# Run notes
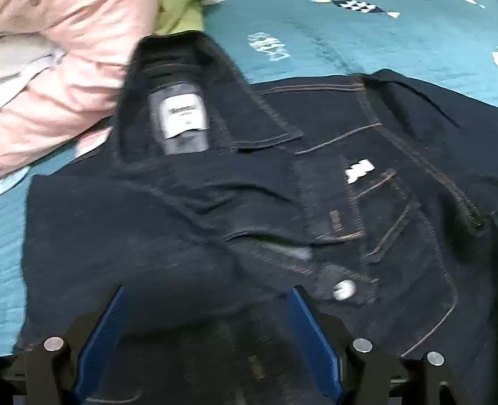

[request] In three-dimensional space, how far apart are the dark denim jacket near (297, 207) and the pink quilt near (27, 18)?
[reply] 36.8 cm
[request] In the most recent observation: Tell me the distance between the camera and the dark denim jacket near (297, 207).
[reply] 22.1 cm
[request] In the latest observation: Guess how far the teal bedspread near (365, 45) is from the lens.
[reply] 37.7 cm
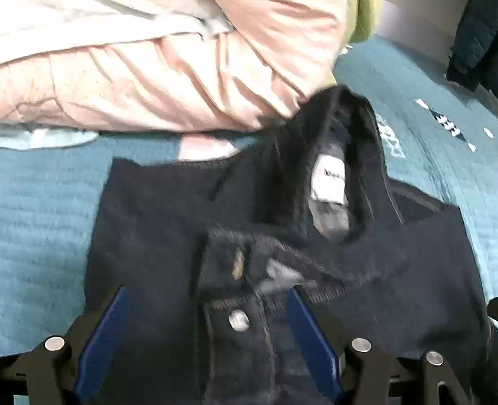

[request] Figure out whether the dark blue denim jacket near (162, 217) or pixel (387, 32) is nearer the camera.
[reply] the dark blue denim jacket near (162, 217)
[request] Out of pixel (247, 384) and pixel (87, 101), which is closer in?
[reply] pixel (247, 384)
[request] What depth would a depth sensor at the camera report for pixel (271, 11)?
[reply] 21.0 cm
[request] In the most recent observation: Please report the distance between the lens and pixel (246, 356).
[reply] 16.1 cm
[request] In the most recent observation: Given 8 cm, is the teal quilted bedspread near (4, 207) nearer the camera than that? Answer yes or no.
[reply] no
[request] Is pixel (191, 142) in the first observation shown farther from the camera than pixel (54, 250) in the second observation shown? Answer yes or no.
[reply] yes
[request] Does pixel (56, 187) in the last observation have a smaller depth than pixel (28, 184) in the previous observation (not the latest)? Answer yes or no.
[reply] yes
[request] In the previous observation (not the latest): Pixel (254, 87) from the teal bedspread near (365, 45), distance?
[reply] 22.7 cm
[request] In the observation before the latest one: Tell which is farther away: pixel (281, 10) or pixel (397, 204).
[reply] pixel (281, 10)
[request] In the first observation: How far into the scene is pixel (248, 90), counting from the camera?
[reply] 29.1 cm
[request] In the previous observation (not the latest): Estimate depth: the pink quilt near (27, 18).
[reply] 19.0 cm
